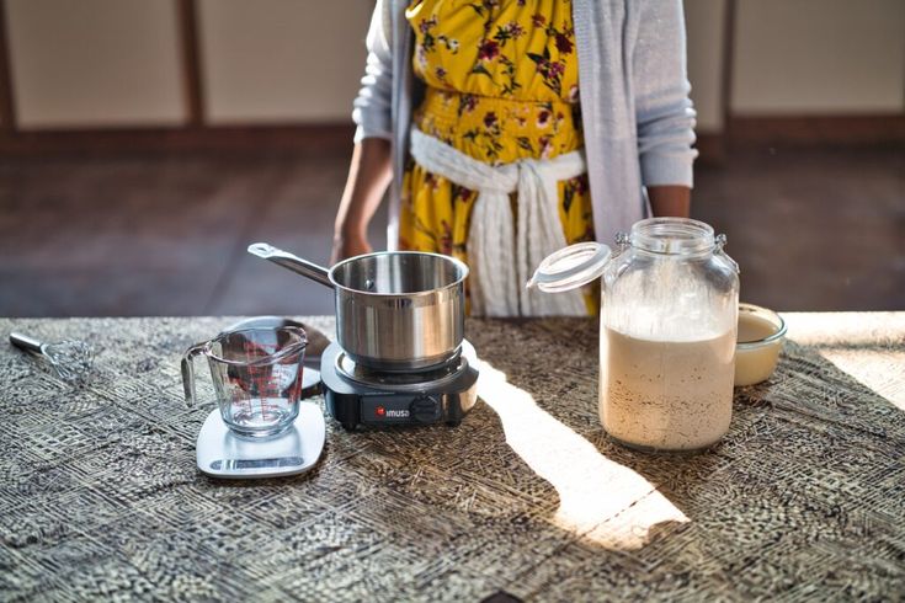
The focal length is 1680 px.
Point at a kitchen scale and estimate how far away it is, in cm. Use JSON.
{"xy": [277, 447], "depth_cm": 203.6}
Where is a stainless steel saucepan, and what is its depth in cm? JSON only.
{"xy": [392, 304], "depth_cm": 202.9}
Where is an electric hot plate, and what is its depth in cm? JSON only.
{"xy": [398, 391], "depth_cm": 206.1}
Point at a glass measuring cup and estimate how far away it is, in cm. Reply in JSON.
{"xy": [253, 377], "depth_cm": 202.4}
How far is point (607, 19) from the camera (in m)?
2.469
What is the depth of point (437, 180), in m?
2.691
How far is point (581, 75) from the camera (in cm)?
250.7
